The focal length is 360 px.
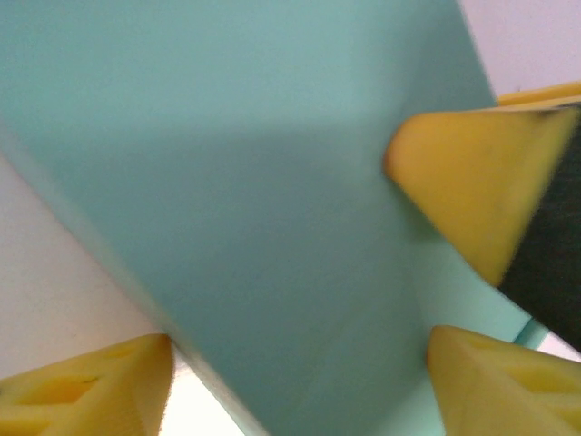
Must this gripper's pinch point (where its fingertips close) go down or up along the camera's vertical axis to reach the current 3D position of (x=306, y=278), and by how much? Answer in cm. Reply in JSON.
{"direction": "up", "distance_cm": 2.1}

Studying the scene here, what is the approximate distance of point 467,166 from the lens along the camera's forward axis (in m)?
0.077

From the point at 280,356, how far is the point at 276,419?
0.047 ft

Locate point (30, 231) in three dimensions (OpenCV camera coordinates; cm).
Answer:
(-6.1, 0.3, 8.4)

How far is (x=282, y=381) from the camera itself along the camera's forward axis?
7.9 centimetres

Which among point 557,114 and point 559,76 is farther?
point 559,76

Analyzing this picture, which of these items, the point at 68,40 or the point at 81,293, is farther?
the point at 81,293

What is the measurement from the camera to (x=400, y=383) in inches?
3.72

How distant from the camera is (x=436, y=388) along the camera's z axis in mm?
90

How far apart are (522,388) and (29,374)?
9.4 centimetres

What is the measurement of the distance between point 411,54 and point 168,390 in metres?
0.109

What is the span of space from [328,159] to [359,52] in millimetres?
28

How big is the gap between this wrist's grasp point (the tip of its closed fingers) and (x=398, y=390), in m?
0.030

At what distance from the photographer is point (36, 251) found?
8.4 cm

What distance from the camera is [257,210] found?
2.90 inches

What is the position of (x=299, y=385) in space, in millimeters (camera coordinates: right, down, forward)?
(3, 38, 81)

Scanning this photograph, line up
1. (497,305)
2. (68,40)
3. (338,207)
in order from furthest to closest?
(497,305) > (338,207) > (68,40)

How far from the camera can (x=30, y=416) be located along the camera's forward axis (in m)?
0.059

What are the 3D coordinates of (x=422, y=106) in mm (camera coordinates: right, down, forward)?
(37, -30, 97)

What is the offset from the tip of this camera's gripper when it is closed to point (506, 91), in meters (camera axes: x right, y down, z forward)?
(0.106, -0.097, 0.081)

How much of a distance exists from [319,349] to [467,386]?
3.2 centimetres

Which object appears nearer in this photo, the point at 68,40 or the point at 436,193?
the point at 68,40

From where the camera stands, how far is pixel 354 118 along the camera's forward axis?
3.34 inches

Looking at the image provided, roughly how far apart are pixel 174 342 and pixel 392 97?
8.5 cm

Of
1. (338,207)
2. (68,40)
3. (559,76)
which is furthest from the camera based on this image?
(559,76)

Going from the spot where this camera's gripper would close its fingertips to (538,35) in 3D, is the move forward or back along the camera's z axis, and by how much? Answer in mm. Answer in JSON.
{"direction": "forward", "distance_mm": 91}

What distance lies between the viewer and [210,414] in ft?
0.355
